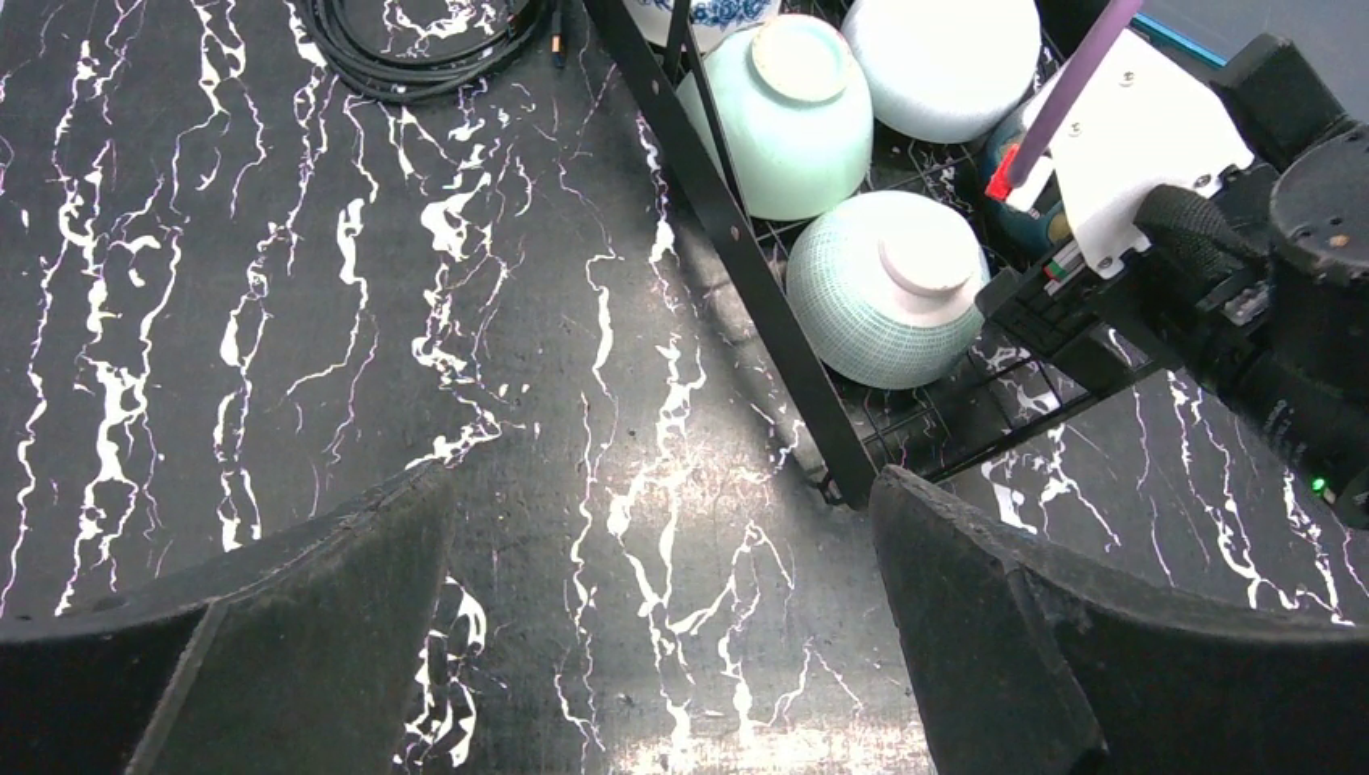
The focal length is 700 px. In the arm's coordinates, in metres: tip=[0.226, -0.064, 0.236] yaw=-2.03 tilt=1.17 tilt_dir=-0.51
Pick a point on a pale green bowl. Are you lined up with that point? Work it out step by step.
Pale green bowl: at (787, 79)
Where the gripper would land if lowered straight down: (611, 552)
Gap right in the picture ~ 0.078 m
Gap up in the picture ~ 0.230 m
Picture right, in the arm's axes = (cos(yaw), sin(yaw)) = (cos(-2.03), sin(-2.03)) = (-0.443, -0.896)
Picture up, in the arm's axes = (-sin(yaw), cos(yaw)) = (0.896, -0.443)
Move = gap right * picture right + gap up * picture up = 0.078 * (-0.443, -0.896) + 0.230 * (0.896, -0.443) = (0.172, -0.172) m
Target = tip + move = (0.226, -0.064) + (0.172, -0.172) = (0.398, -0.236) m
Distance to move = sqrt(0.172**2 + (-0.172)**2) = 0.243 m
Lined up (within 0.02 m)? 0.243 >= 0.02, so no
